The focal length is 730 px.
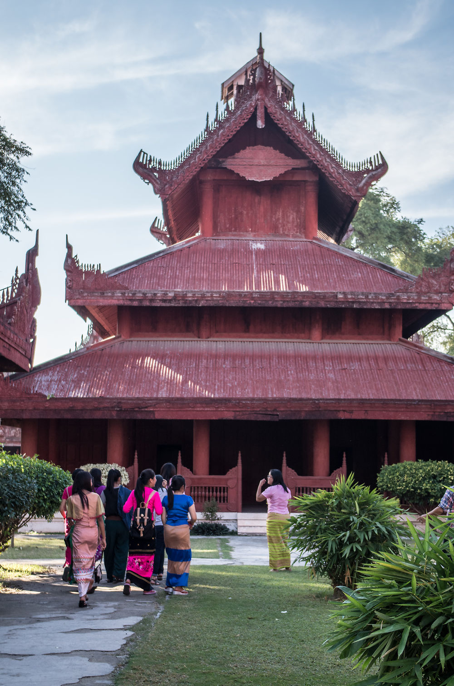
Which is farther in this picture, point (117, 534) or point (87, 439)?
point (87, 439)

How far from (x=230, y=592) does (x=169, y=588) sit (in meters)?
0.79

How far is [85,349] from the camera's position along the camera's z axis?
2183 cm

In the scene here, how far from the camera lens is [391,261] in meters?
43.9

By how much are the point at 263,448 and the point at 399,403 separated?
5.92 meters

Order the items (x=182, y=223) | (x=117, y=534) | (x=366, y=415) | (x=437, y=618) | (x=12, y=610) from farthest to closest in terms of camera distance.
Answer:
1. (x=182, y=223)
2. (x=366, y=415)
3. (x=117, y=534)
4. (x=12, y=610)
5. (x=437, y=618)

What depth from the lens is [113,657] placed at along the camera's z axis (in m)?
5.91

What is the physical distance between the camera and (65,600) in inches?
342

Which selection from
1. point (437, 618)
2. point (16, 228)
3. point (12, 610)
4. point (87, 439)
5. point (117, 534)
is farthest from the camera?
point (87, 439)

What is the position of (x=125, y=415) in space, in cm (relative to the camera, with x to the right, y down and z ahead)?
(-268, 191, 1938)

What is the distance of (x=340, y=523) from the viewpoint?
28.6 feet

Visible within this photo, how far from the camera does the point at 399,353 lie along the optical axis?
846 inches

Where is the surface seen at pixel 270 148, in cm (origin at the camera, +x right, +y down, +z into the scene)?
(142, -627, 2364)

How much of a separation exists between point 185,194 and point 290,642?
1998cm

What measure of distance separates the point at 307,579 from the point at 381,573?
6.65 metres

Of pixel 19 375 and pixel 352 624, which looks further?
pixel 19 375

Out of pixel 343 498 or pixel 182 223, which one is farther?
pixel 182 223

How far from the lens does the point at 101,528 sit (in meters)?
8.82

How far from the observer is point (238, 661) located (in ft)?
19.7

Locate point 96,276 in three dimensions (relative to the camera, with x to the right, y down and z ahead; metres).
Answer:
(-3.84, -1.96, 21.48)

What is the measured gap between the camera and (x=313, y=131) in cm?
2319

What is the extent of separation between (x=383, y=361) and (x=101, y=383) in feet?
26.5

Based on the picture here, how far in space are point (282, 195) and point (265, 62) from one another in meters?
5.03
